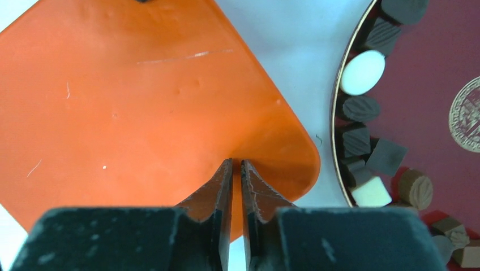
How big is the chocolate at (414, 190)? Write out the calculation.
Real size ≈ 2.7 cm
Opposite edges: (408, 202), (424, 175)
Size in pixels = √((424 − 408)² + (202 − 175)²) = 31 px
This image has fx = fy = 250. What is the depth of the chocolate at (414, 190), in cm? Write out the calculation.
Depth = focal length × real size / size in pixels = 250 × 2.7 / 31 = 21.8 cm
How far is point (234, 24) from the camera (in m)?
0.199
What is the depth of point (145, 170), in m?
0.154
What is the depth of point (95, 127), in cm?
14.9
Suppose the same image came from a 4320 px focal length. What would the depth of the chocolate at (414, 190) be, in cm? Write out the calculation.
Depth = focal length × real size / size in pixels = 4320 × 2.7 / 31 = 376.3 cm
